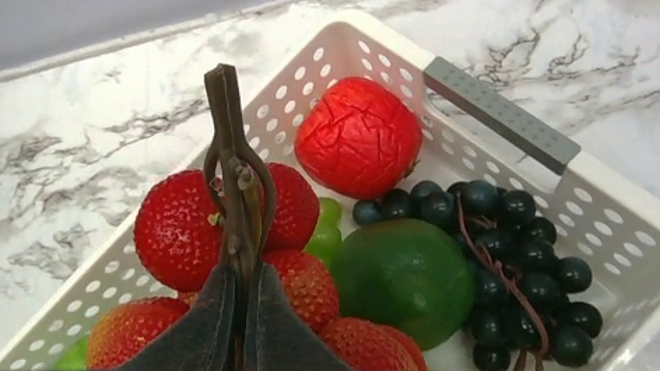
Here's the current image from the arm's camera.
<question>how far away is the red cracked ball at pixel (358,137) from the basket at pixel (636,234)</question>
<answer>Around 5.2 inches.</answer>
<question>Any idea how wide the red cracked ball is?</question>
<answer>About 2.5 inches across.</answer>
<question>dist the lime at pixel (404,272) to the brown stem at pixel (228,147)?</question>
<answer>5.6 inches or so.</answer>
